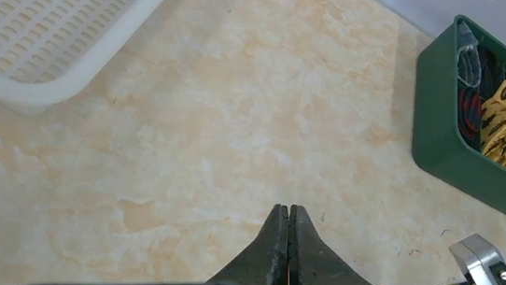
the white basket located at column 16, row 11 sideways distance from gripper: Left by 24 cm
fingers to the white basket forward along the gripper's axis: 25 cm
